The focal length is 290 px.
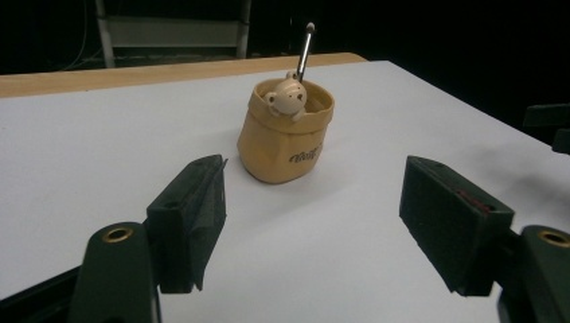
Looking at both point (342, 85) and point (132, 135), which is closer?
point (132, 135)

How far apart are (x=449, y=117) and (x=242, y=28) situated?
149.5 centimetres

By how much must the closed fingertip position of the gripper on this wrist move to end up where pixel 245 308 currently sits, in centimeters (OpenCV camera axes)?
(-3.5, 8.6, 7.2)

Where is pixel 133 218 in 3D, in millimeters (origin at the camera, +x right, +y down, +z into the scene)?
(-114, 43, 219)

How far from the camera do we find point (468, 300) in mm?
227

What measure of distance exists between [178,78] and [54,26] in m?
1.270

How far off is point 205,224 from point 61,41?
171.2 cm

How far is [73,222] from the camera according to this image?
0.205m

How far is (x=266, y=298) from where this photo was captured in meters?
0.194

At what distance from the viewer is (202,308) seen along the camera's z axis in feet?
0.591

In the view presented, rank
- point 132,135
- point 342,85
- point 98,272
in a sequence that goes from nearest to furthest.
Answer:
point 98,272 → point 132,135 → point 342,85

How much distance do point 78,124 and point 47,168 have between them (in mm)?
69

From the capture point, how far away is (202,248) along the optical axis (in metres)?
0.078

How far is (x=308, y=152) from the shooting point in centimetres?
27.4

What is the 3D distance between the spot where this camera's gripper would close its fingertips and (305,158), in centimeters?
16.3

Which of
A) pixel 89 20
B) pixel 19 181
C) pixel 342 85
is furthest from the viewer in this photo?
pixel 89 20

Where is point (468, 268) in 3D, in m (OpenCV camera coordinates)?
(0.044, 0.026, 0.070)

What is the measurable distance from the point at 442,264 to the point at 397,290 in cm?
16.4

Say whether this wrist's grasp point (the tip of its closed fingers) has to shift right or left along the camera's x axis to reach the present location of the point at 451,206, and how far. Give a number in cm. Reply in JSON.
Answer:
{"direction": "right", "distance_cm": 3.4}

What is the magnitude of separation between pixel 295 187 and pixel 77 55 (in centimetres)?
170.1

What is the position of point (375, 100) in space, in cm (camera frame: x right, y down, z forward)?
(15.1, -10.3, 48.8)

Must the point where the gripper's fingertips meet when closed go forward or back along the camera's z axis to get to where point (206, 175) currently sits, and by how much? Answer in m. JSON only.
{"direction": "back", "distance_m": 0.030}

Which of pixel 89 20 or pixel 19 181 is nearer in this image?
pixel 19 181

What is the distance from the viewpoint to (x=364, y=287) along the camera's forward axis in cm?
21.7

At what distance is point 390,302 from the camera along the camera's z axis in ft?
0.695

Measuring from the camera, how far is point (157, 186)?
249mm

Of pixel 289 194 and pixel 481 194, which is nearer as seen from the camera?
pixel 481 194
